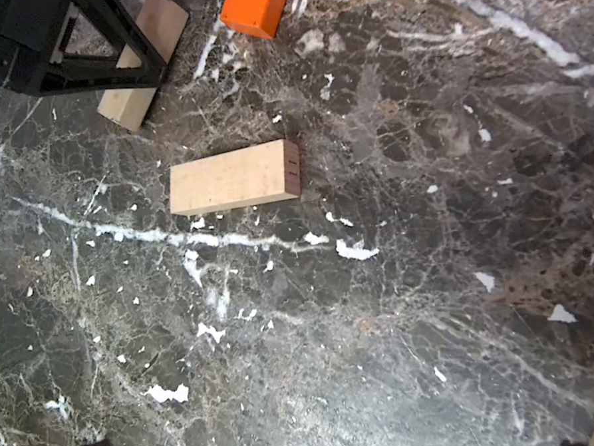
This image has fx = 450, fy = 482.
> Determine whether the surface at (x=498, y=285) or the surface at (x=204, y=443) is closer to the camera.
The surface at (x=498, y=285).
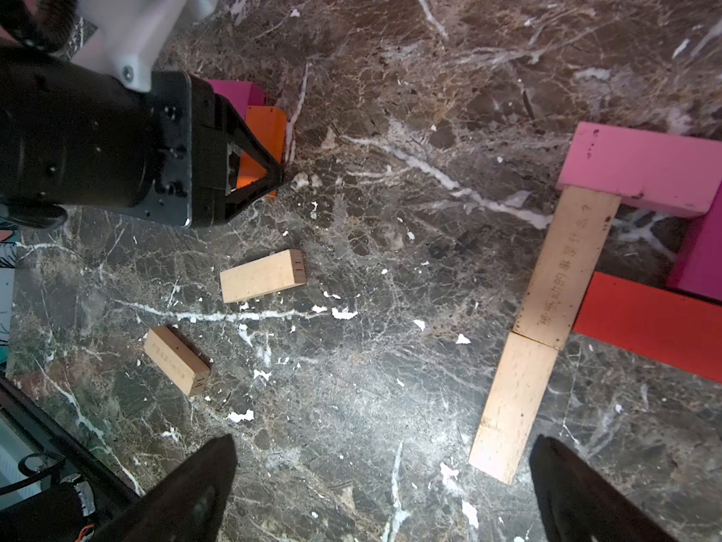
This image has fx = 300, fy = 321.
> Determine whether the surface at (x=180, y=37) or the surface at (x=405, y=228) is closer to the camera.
The surface at (x=405, y=228).
